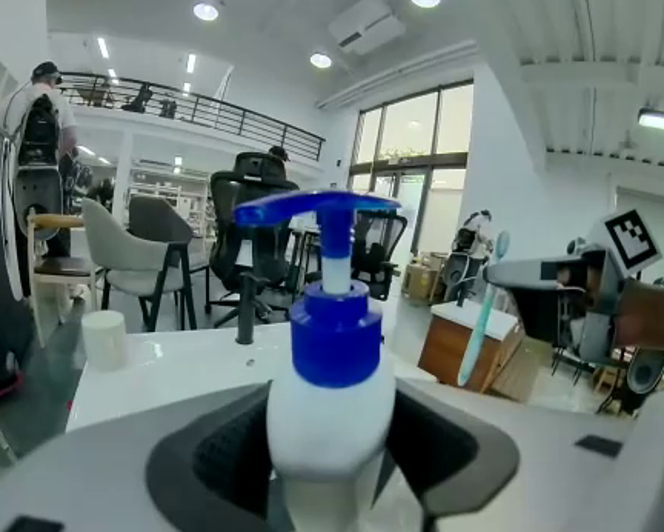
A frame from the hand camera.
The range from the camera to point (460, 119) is 394 centimeters.
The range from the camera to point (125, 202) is 407 centimeters.
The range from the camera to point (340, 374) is 7 centimeters.
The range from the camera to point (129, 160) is 394 centimeters.
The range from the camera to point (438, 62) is 367 centimeters.
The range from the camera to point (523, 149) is 284 centimeters.
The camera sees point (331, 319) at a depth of 7 centimeters.
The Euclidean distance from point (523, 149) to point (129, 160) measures 767 centimeters.
